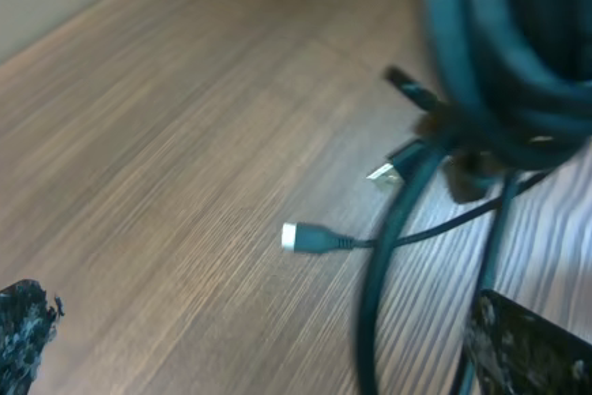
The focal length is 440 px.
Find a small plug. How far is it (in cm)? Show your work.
Location: (306, 239)
Edge pixels: (282, 236), (356, 242)
Span in the image = sqrt((356 - 282)^2 + (242 - 236)^2) = 74 px
Actual span ≈ 6.9 cm
Distance from the camera = focal length * actual span / span in the image = 440 * 6.9 / 74 = 41.0 cm
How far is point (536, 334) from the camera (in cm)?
7.3
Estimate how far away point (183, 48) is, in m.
0.564
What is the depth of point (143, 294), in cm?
37.7
